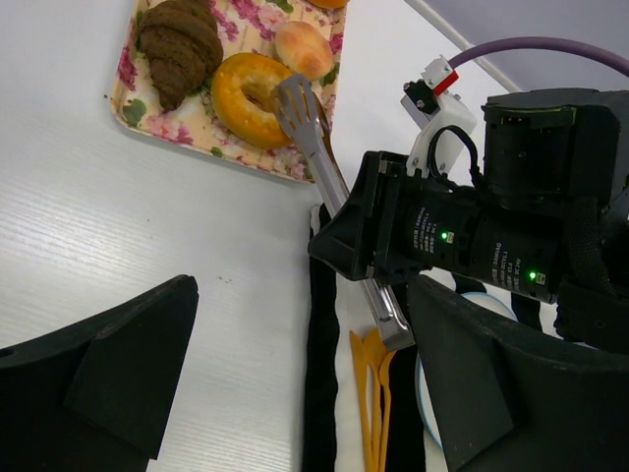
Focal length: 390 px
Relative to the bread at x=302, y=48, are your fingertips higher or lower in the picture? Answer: Lower.
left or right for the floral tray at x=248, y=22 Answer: Left.
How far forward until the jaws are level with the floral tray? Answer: About 35.5 cm.
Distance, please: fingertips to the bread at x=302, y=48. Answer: About 32.4 cm.
